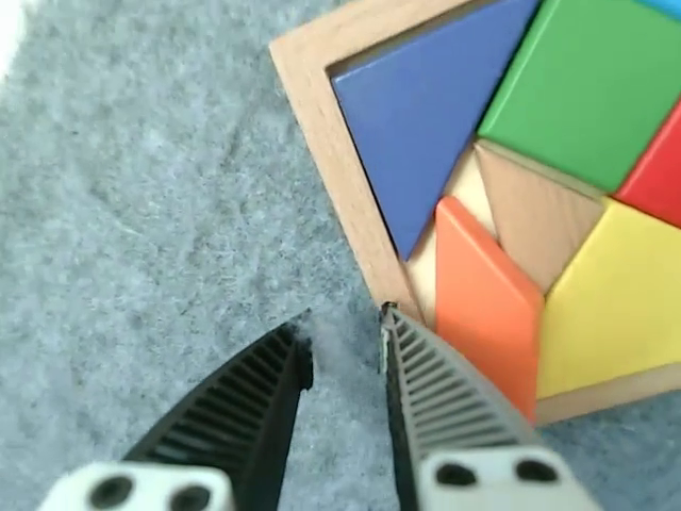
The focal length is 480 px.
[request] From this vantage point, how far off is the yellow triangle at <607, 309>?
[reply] About 12.2 cm.
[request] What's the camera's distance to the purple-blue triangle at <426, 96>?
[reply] That's 10.9 cm.
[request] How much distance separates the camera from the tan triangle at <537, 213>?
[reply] About 11.6 cm from the camera.
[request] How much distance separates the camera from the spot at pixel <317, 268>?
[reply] Its depth is about 13.4 cm.
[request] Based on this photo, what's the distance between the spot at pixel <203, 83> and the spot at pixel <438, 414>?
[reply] Around 9.4 cm.
